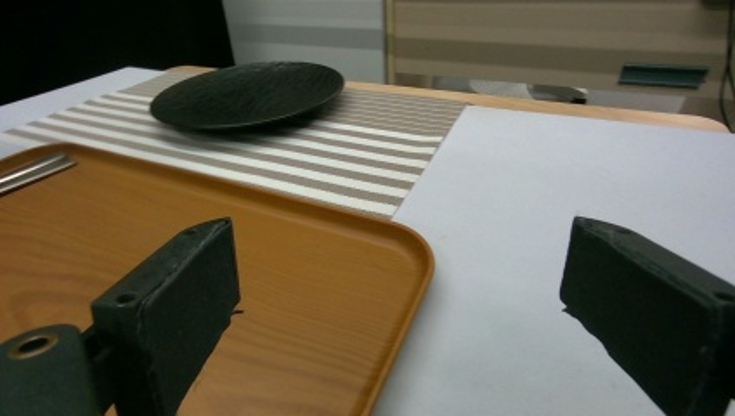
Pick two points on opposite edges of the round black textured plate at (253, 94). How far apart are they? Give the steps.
Actual size ≈ 20.2 cm
Edge pixels: (151, 109), (343, 82)
Size in pixels = √((343 - 151)² + (109 - 82)²) = 194 px
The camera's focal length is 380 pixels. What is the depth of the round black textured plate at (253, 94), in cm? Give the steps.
Distance from the camera = focal length × actual size / size in pixels = 380 × 20.2 / 194 = 39.6 cm
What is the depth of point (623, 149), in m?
0.314
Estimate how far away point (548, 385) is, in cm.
15.4
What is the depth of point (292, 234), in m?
0.238
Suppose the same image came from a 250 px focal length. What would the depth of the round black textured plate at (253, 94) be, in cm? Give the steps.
Distance from the camera = focal length × actual size / size in pixels = 250 × 20.2 / 194 = 26.0 cm
